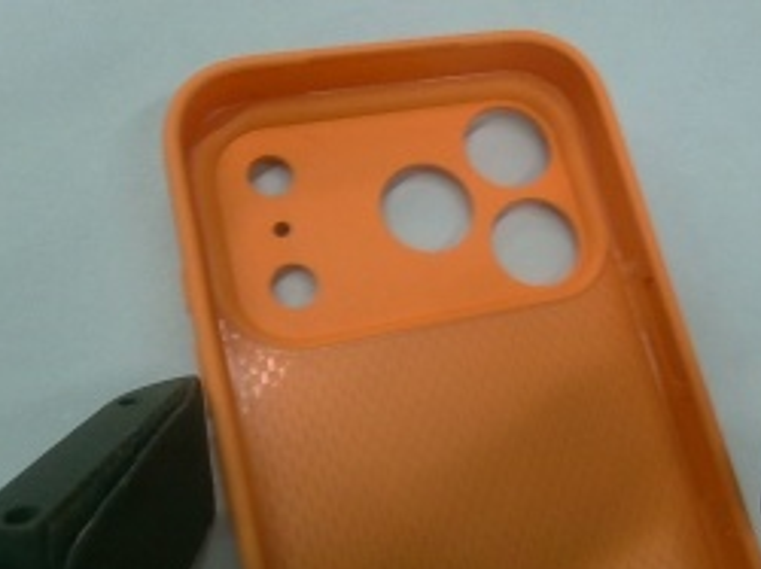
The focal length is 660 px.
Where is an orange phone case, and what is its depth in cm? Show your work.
Pixel: (491, 442)
Edges: (221, 462), (693, 357)
Size in the image = √((693 - 221)² + (462 - 357)²) = 484 px
True size ≈ 7.9 cm
Depth = focal length · true size / size in the image = 660 · 7.9 / 484 = 10.8 cm
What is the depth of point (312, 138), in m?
0.119
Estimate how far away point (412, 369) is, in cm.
11.1
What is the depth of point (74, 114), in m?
0.115
